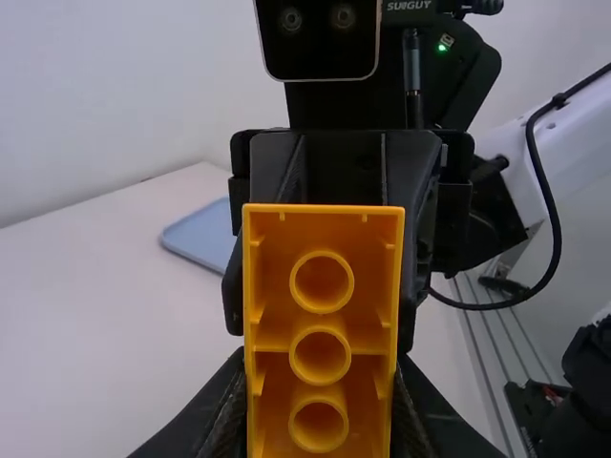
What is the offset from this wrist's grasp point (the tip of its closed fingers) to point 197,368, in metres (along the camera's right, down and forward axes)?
(-0.123, 0.108, 0.294)

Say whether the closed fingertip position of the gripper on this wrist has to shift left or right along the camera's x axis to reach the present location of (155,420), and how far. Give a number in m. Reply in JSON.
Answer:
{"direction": "left", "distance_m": 0.140}

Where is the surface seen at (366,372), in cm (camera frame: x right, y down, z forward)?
(1.2, 3.2, 8.5)

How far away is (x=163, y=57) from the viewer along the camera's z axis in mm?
658

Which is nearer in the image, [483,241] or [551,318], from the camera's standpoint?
[483,241]

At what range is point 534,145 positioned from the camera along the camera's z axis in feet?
0.77

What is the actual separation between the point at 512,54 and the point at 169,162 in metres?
0.74

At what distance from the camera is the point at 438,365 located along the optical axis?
55.0 centimetres

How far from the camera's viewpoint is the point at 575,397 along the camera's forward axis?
37.9 cm

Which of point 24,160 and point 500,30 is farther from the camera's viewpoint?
point 500,30

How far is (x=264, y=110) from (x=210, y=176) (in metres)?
0.21

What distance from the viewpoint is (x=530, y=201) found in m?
0.24

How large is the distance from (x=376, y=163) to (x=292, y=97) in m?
0.05

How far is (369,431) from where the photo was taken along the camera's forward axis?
0.283ft

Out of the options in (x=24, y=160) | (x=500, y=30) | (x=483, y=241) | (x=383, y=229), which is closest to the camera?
(x=383, y=229)

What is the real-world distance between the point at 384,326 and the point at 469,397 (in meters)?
0.52

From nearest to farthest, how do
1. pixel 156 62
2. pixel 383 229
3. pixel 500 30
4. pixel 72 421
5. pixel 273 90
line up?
pixel 383 229
pixel 72 421
pixel 156 62
pixel 500 30
pixel 273 90

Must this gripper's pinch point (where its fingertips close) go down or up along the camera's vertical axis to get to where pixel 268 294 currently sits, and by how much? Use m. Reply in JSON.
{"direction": "up", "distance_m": 0.020}

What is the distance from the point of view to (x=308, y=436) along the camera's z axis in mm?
85

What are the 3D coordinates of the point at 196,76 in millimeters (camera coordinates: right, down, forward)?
(-246, -327, 777)

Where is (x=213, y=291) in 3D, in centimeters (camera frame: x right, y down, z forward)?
(-13.8, 8.1, 51.2)

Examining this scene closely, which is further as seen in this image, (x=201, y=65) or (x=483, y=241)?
(x=201, y=65)

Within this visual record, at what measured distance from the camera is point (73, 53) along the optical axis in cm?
48.7

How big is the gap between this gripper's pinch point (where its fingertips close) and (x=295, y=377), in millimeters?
10

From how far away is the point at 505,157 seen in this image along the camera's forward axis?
0.790ft

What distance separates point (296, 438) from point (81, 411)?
31.1cm

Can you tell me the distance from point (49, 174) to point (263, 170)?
54.0cm
